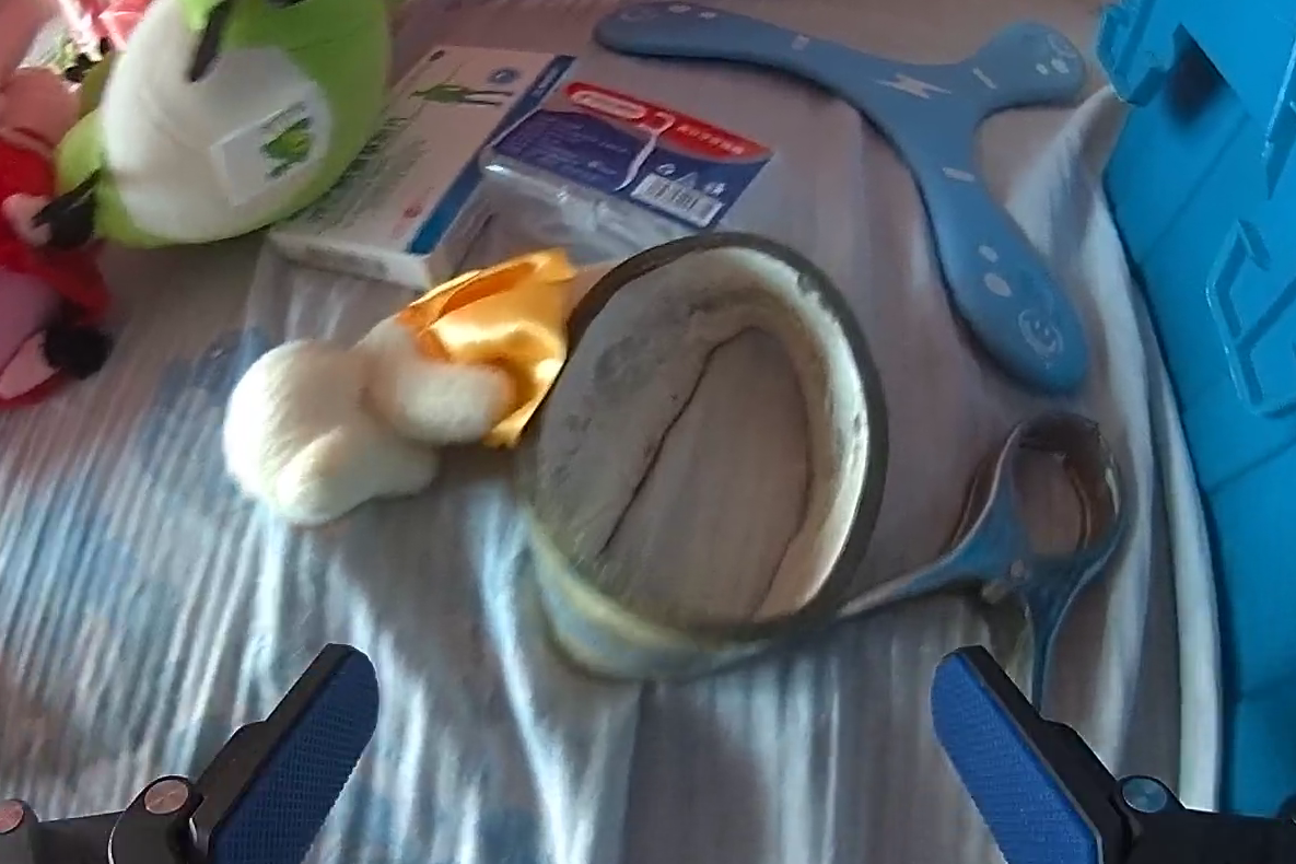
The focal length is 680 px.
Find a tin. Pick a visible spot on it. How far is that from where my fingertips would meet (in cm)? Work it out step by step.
Where the fingertips would meet: pixel (663, 638), depth ≈ 12.9 cm
Tin: pixel (714, 452), depth ≈ 16.2 cm
Ahead = object depth - fingertip depth = 16.2 - 12.9 = 3.3 cm
Right of the fingertips ≈ 1.2 cm
Down from the fingertips ≈ -3.6 cm
Distance = √(ahead² + right² + down²) = √(3.3² + 1.2² + (-3.6)²) = 5.0 cm
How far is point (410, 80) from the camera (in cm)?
21.6
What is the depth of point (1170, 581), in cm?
14.7
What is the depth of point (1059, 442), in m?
0.158
